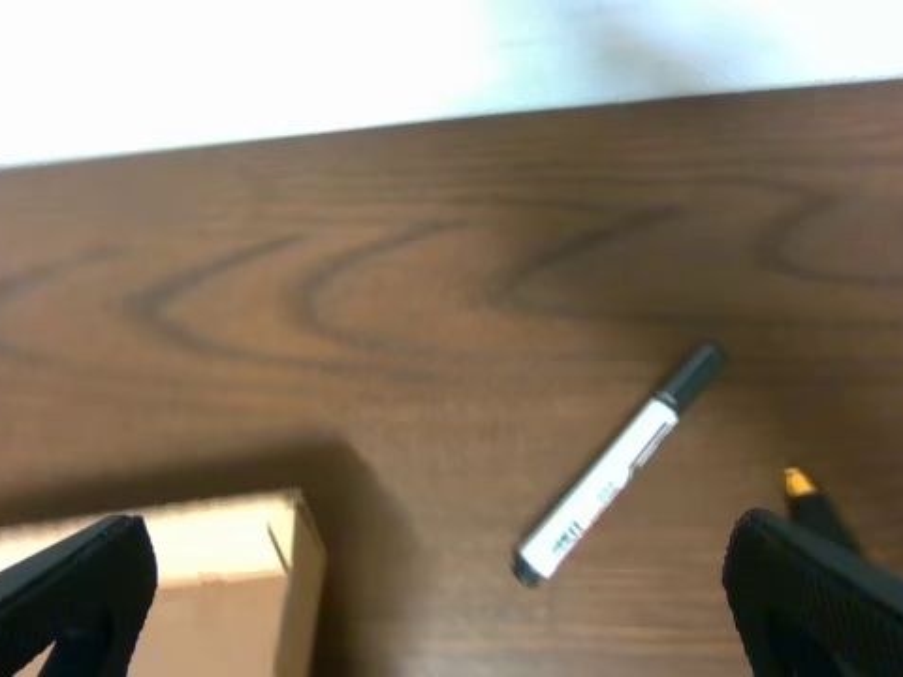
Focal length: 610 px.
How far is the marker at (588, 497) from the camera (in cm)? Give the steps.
Physical size ~ 13.8 cm
Edge pixels: (520, 579), (715, 345)
Size in the image = sqrt((715 - 520)**2 + (579 - 345)**2) = 305 px
Depth = focal length * physical size / size in the image = 610 * 13.8 / 305 = 27.6 cm
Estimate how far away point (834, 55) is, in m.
0.308
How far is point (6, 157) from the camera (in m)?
0.379
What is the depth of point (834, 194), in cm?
30.3
